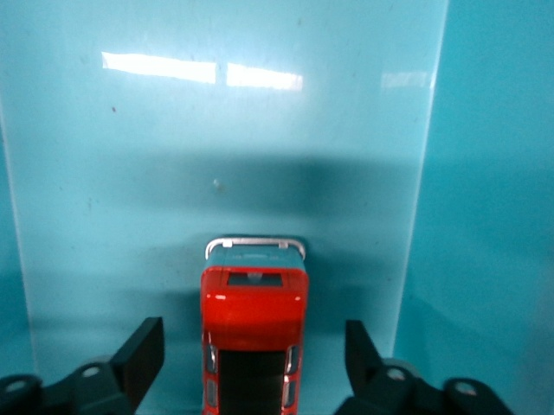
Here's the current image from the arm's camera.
What is the depth value of the bus located at 254,334?
13.5cm
farther from camera: the spot at 389,266 or the spot at 46,123?
the spot at 389,266
Give me the range from the camera to the spot at 128,255.
18.1cm
